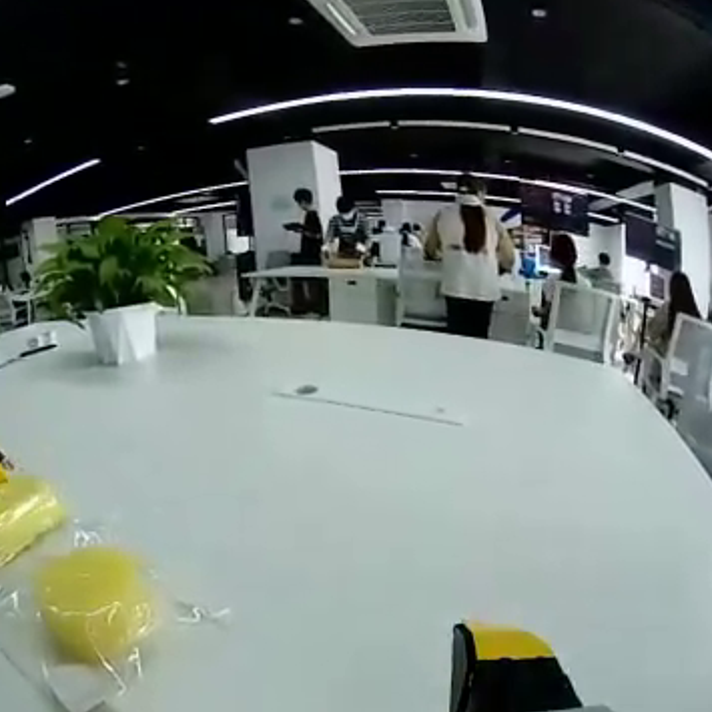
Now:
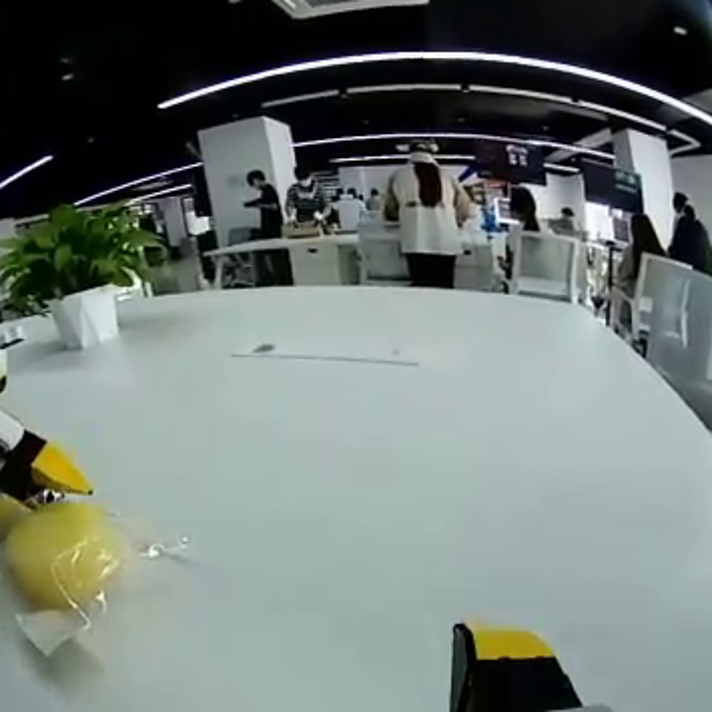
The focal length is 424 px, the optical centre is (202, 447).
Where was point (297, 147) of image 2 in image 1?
[344, 175]
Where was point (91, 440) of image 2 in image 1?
[125, 472]
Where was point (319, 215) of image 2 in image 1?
[361, 247]
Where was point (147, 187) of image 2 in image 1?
[191, 200]
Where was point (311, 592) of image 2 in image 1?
[350, 672]
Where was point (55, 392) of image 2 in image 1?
[86, 409]
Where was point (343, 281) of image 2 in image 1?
[380, 318]
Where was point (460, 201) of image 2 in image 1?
[502, 246]
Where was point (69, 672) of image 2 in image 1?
out of view
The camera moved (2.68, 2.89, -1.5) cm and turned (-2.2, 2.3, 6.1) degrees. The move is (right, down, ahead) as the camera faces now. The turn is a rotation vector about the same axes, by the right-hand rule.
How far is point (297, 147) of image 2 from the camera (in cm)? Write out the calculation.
Same point in image 1: (344, 175)
Lens distortion: too large to triangulate
Depth by eye ≈ 527.5 cm
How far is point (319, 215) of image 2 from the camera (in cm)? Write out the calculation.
Same point in image 1: (361, 247)
Lens distortion: too large to triangulate
Depth by eye ≈ 360.5 cm
